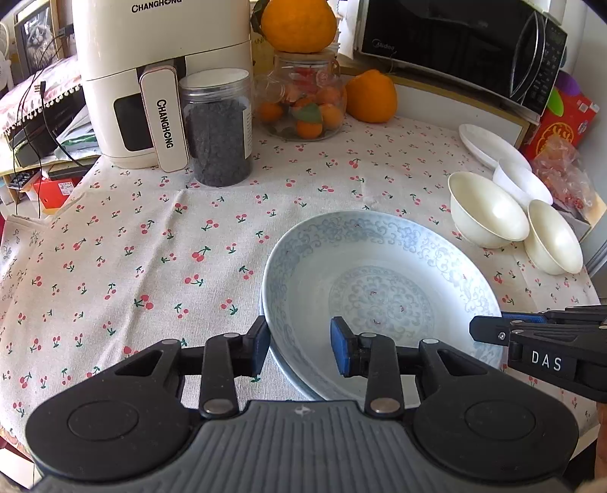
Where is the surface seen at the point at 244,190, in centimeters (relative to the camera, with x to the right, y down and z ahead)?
(-6.1, -7.2, 29.2)

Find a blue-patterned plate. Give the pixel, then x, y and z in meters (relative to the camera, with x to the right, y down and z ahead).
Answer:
[379,273], at (0.062, 0.013, 0.217)

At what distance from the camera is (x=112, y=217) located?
264 mm

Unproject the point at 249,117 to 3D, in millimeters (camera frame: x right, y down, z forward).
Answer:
(-53, -146, 266)

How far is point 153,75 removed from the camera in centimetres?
18.8

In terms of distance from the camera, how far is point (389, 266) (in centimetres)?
22.2

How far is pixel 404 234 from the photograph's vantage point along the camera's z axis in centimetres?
22.8

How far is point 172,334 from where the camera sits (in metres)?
0.19

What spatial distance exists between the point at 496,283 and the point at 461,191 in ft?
0.40

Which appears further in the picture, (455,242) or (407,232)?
(455,242)

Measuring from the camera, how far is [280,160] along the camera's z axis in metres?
0.34

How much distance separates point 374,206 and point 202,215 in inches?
7.15

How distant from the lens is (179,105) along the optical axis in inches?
8.80

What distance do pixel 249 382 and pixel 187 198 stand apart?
0.662 ft

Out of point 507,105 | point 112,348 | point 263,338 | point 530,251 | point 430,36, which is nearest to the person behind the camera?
point 263,338

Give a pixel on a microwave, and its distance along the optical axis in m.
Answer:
(455, 46), 0.343 m

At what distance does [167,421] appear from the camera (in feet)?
0.16

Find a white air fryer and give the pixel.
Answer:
(151, 76)

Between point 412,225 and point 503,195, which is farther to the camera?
point 503,195

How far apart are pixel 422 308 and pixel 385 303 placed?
0.101 feet

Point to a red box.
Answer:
(562, 129)
